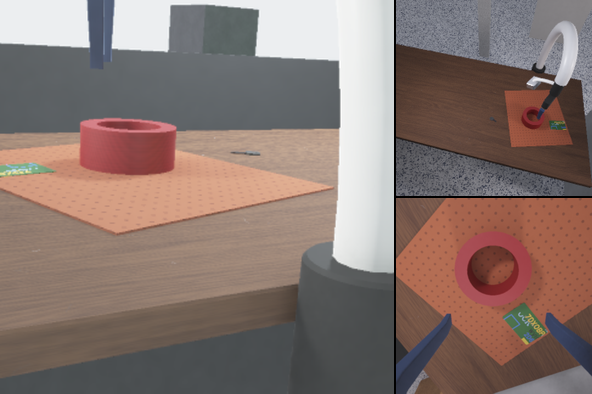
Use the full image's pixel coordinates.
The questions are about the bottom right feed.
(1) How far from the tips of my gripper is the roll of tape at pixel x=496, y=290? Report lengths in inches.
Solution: ~3.4 in.
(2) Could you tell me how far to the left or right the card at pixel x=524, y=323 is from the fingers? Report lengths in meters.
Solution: 0.064 m right.
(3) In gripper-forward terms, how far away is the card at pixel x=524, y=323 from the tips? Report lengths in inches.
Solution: ~4.4 in.
